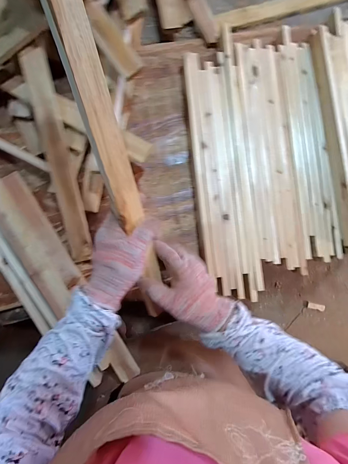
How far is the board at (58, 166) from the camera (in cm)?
49.7
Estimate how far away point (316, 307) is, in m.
1.363
